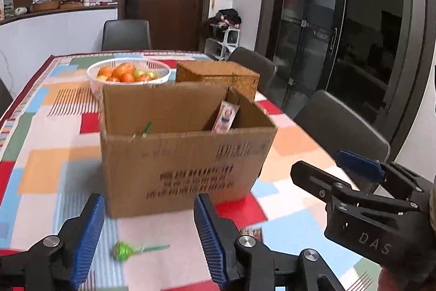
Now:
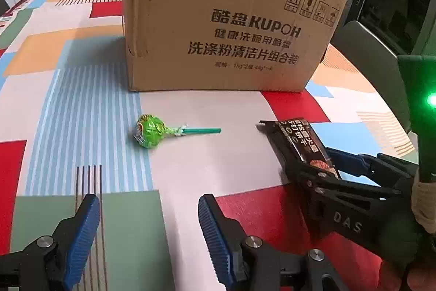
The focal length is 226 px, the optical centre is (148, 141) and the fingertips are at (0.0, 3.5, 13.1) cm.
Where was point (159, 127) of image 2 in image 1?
[127, 251]
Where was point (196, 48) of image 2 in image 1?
[152, 195]
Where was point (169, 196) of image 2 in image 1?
[135, 290]
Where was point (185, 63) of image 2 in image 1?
[146, 202]
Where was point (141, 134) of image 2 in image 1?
[117, 254]
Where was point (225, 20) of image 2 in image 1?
[169, 177]
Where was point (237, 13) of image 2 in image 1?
[178, 171]
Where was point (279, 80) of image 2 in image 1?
[221, 197]
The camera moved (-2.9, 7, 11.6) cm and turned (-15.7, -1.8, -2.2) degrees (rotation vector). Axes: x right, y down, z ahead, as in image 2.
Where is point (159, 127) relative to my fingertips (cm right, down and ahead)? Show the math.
Same point in image 1: (127, 251)
Lens distortion: too large to triangulate
Depth ~ 16.8 cm
Right of the camera = (x - centre x) * depth / focal length = (159 - 148) * 16.8 / 226 = 0.8 cm
Down from the camera = (y - centre y) * depth / focal length = (127 - 141) * 16.8 / 226 = -1.0 cm
Offset = (right, down, depth) - fingertips = (0.8, -1.0, 16.8) - (0.0, 3.5, 13.1) = (0.8, -4.5, 3.7) cm
Would closing now pinch that exact spot? no
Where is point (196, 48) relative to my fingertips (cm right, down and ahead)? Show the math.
Same point in image 1: (152, 195)
Lens distortion: too large to triangulate
Depth ~ 18.5 cm
Right of the camera ~ 4.2 cm
Down from the camera ~ -8.2 cm
Offset = (right, down, depth) - fingertips = (4.2, -8.2, 18.5) - (0.0, 3.5, 13.1) = (4.2, -11.7, 5.4) cm
Would closing now pinch that exact spot? no
